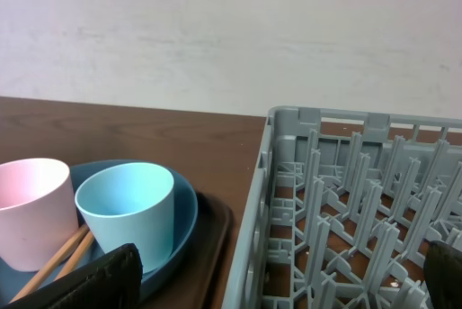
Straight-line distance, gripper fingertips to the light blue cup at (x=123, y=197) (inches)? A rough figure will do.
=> Roughly 9 in.
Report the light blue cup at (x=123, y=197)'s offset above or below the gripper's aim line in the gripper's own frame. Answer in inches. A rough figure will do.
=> It's 3 in down.
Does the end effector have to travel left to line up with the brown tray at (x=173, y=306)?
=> Yes
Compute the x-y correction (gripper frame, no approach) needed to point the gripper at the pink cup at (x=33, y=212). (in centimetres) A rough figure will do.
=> Move 19 cm left and 6 cm down.
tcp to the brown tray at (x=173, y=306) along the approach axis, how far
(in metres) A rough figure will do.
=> Looks like 0.10 m.
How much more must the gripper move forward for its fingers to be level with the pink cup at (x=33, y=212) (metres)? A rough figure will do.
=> Estimated 0.12 m.
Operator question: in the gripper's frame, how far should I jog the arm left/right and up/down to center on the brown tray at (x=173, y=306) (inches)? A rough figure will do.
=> You'd move 3 in left and 6 in down.
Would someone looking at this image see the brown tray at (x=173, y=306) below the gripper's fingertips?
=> Yes.
